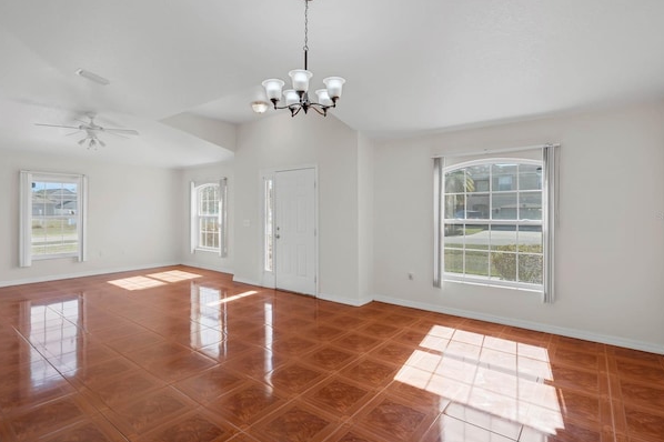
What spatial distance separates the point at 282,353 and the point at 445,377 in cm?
150

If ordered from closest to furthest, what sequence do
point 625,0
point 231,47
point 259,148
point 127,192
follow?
point 625,0
point 231,47
point 259,148
point 127,192

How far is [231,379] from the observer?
2743 millimetres

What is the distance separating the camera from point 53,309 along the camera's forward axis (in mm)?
4740

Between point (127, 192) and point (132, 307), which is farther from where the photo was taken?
point (127, 192)

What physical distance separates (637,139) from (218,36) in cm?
410

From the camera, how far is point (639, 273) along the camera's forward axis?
3231mm

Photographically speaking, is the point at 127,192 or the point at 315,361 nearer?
the point at 315,361

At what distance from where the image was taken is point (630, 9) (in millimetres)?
2142

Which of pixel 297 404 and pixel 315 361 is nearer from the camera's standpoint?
pixel 297 404

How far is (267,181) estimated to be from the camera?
6027 millimetres

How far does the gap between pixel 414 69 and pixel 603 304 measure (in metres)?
3.12

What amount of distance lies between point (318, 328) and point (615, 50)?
12.5 feet

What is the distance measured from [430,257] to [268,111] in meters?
3.47

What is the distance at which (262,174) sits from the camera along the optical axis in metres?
6.03

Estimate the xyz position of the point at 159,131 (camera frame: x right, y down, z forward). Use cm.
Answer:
(-290, -151, 564)

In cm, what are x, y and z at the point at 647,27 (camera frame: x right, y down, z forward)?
(224, -137, 227)

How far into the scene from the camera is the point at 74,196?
686cm

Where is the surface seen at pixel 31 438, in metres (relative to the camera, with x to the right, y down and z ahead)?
(-1.78, 1.29, 2.04)

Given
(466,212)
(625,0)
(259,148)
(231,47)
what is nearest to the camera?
(625,0)

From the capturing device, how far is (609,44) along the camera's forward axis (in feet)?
8.17

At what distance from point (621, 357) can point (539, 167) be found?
2.06 meters

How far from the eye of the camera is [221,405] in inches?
93.0
